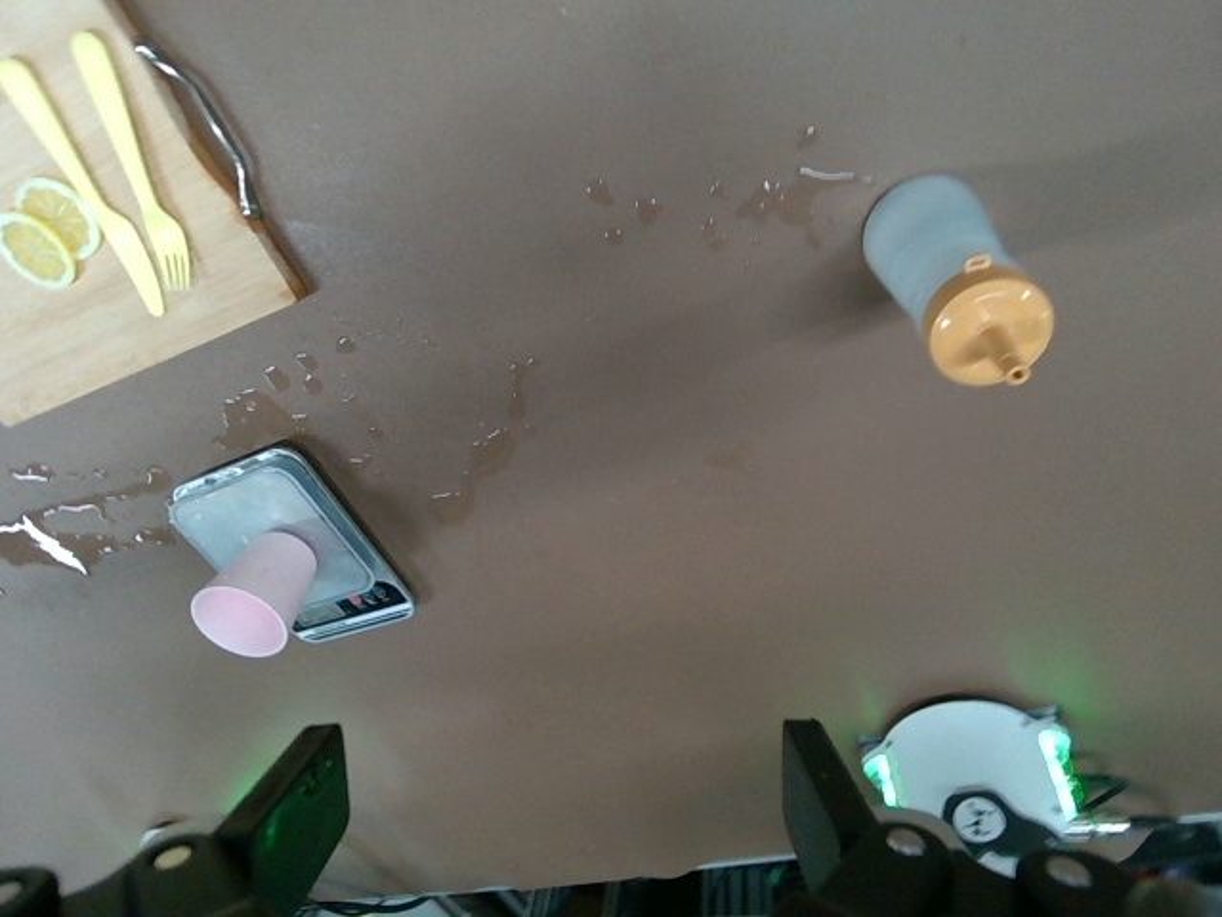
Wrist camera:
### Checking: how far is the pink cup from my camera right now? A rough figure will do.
57 cm.

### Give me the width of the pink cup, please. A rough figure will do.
7 cm.

